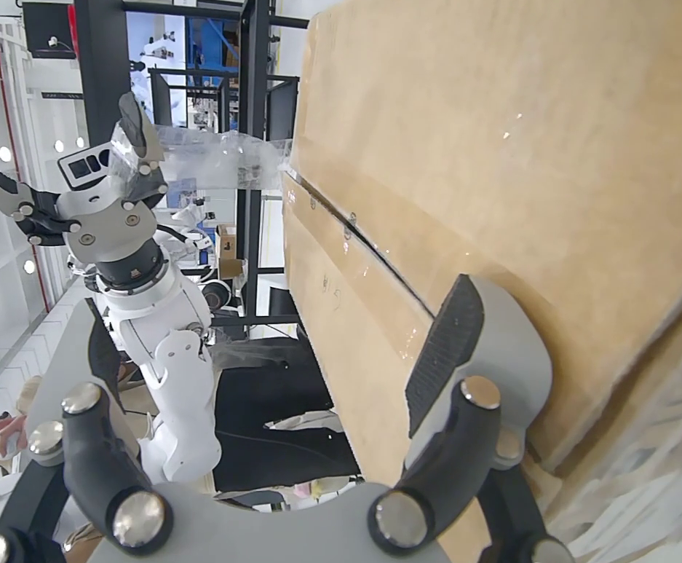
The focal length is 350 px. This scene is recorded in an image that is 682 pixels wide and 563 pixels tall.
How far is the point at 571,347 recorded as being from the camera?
0.296 ft

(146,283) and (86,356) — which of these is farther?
(146,283)

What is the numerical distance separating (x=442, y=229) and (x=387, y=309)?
50 mm

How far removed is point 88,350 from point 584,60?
0.459 ft

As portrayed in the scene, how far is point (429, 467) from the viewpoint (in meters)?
0.071

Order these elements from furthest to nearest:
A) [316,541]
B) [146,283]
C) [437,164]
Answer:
[146,283] > [437,164] > [316,541]

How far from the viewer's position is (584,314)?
3.45 inches

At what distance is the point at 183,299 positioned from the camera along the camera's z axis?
1.181 feet

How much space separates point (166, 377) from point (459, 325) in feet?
1.277

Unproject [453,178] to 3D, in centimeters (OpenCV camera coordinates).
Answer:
(3.8, -3.4, 12.4)

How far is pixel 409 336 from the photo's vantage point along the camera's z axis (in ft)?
0.497

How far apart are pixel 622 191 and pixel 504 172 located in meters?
0.032

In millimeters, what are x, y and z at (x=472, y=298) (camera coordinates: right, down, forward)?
(32, 5, 93)

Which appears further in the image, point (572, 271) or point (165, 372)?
point (165, 372)

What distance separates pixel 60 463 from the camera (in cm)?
6.5

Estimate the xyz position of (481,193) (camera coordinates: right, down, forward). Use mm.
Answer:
(43, -26, 113)

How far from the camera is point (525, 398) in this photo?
8.1 cm

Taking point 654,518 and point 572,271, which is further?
point 654,518

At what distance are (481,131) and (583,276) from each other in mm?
53

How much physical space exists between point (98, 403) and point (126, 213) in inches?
9.30

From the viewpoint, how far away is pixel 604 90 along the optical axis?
8.1cm

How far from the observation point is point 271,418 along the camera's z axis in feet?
3.109

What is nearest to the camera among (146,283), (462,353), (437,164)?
(462,353)
